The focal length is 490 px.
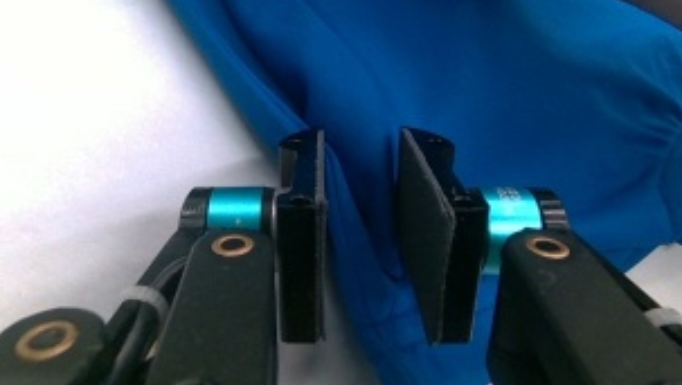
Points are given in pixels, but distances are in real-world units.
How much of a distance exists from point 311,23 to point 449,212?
0.064 m

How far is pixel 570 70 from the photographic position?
17.4 cm

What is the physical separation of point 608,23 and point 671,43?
0.035m

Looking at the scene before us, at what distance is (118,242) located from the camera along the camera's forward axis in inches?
3.69

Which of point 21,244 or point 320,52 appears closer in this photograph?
point 21,244

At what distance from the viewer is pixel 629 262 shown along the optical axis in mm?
160

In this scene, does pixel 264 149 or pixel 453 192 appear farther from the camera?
pixel 264 149

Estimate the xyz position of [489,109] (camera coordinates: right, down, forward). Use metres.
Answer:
(0.045, -0.026, 0.150)

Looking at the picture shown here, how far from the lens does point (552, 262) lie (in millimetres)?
71

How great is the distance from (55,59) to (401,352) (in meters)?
0.097

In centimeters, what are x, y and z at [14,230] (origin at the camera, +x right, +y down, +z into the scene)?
(-6.0, 0.7, 8.7)

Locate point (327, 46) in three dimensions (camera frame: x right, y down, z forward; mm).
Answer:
(-3, -35, 116)

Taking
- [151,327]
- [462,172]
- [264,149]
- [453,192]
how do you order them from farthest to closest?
[462,172] > [264,149] > [453,192] > [151,327]

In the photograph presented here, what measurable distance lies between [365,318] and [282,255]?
1.20 inches

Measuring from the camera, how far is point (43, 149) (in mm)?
95

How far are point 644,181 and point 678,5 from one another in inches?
2.37

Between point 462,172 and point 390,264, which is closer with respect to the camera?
point 390,264

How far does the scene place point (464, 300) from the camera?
0.083 m

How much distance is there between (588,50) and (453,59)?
2.64 inches

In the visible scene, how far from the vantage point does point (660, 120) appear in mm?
185

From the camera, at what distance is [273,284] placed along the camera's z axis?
64 mm

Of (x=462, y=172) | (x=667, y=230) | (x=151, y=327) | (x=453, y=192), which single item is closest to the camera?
(x=151, y=327)

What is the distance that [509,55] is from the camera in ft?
0.542
